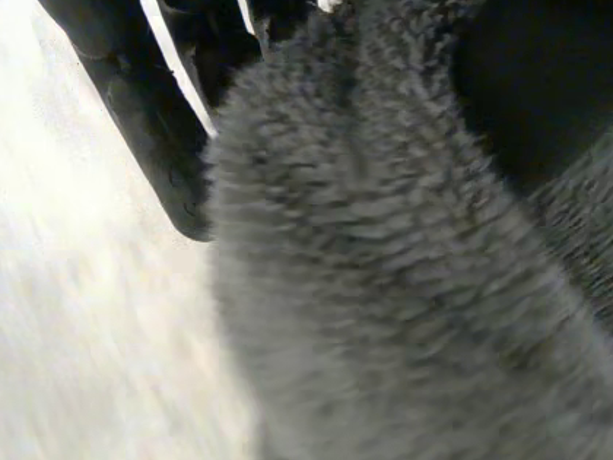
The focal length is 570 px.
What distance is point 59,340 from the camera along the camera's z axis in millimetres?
498

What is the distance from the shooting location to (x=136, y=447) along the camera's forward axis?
18.25 inches

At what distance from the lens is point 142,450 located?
46.3 centimetres

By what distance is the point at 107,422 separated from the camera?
1.548 feet

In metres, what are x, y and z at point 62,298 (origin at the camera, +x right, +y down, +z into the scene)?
(-0.209, 0.059, 0.512)

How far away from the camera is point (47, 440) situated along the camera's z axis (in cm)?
46.4

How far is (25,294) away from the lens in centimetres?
51.3

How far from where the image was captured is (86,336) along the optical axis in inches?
19.70

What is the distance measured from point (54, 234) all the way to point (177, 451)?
22.2 centimetres

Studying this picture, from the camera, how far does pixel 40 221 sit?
53.6cm

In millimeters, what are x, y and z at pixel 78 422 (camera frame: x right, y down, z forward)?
(-180, 153, 471)

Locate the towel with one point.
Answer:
(445, 359)
